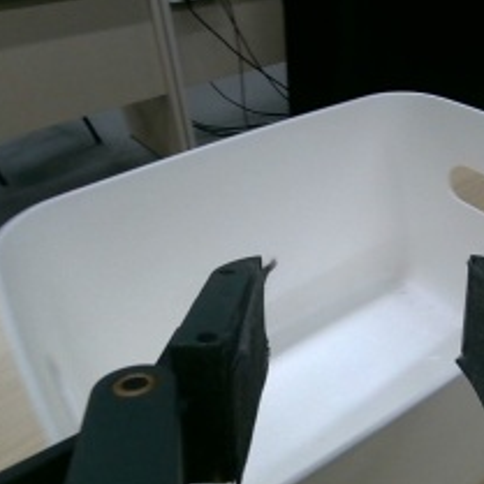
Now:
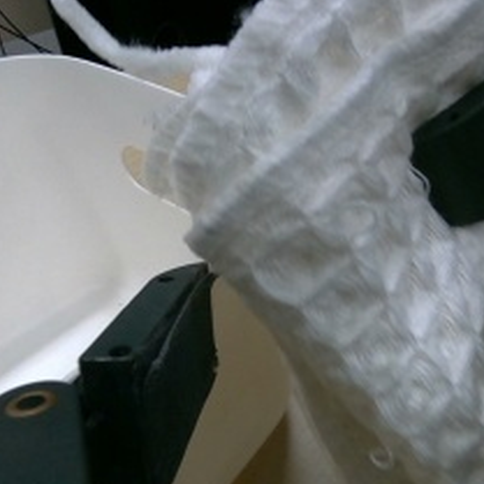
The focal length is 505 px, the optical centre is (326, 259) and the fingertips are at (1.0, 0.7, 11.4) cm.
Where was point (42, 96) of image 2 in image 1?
[404, 123]
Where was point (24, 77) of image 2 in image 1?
[393, 109]
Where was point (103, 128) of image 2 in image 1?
[442, 151]
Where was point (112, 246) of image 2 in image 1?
[408, 244]
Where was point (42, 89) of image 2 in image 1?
[405, 118]
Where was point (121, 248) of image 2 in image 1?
[414, 247]
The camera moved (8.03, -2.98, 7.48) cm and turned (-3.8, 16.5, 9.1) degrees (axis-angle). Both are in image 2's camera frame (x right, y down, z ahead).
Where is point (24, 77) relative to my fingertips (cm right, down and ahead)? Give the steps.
Same point in image 1: (393, 109)
Lens distortion: small
Without the rotation = (393, 109) rotated by (3.8, -16.5, -9.1) degrees = (219, 73)
Disparity in x = 219 - 24 = 195 px
Pixels from centre = 219 - 326 = -107 px
Depth = (focal length · move right - pixels from centre · move ahead) / disparity = (505 · 8.03 - (-107) · 7.48) / 195 = (4055.15 - (-800.36)) / 195 = 4855.51 / 195 = 24.9 cm
Right of the camera ≈ -15.1 cm
Down from the camera ≈ -9.1 cm
From the fingertips = (right, down, depth) - fingertips = (-15.1, -9.1, 24.9) - (1.0, 0.7, 11.4) = (-16.1, -9.8, 13.5) cm
If I closed now, would that point be between the fingertips? no
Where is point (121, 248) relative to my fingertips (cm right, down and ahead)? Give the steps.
Same point in image 1: (414, 247)
Lens distortion: small
Without the rotation = (414, 247) rotated by (3.8, -16.5, -9.1) degrees = (262, 211)
Disparity in x = 262 - 121 = 141 px
Pixels from centre = 262 - 326 = -64 px
Depth = (focal length · move right - pixels from centre · move ahead) / disparity = (505 · 8.03 - (-64) · 7.48) / 141 = (4055.15 - (-478.72)) / 141 = 4533.87 / 141 = 32.2 cm
Right of the camera = (x - centre x) · depth / focal length = (121 - 326) · 32.2 / 505 = -13.1 cm
Down from the camera = (y - centre y) · depth / focal length = (248 - 259) · 32.2 / 505 = -0.7 cm
From the fingertips = (right, down, depth) - fingertips = (-13.1, -0.7, 32.2) - (1.0, 0.7, 11.4) = (-14.1, -1.4, 20.8) cm
If I closed now, would that point be between the fingertips? no
